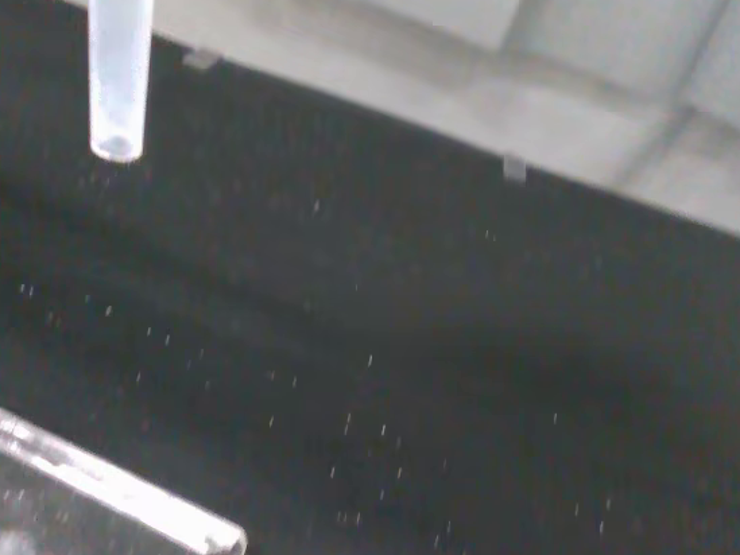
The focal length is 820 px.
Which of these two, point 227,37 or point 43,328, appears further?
point 227,37

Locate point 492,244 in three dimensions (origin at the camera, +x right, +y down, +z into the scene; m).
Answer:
(0.072, -0.020, 0.486)

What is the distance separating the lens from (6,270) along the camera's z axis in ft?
1.066

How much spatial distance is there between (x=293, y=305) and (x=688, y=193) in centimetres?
73.3

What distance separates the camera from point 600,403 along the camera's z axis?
377 mm

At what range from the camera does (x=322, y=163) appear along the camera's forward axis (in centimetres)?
51.2

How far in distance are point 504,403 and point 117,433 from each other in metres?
0.163

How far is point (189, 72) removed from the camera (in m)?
0.578

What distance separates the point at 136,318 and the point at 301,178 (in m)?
0.183

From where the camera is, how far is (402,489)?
0.289 meters

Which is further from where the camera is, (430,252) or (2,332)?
(430,252)

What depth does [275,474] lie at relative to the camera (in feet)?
0.907

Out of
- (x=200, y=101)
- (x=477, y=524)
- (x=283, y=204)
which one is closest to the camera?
(x=477, y=524)

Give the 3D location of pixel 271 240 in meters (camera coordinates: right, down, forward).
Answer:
(-0.049, -0.019, 0.410)

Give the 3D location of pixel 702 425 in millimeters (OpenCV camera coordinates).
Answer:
(154, 68, 389)

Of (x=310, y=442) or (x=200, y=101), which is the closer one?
(x=310, y=442)

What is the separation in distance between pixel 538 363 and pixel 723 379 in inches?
4.42

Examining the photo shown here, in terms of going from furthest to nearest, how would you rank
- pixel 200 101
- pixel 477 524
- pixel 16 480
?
pixel 200 101
pixel 477 524
pixel 16 480

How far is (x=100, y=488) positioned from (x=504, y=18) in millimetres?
740

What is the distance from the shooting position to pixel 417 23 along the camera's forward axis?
0.929m

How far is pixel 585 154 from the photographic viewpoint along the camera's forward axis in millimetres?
968

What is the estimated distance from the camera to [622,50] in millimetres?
879

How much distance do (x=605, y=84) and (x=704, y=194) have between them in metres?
0.176
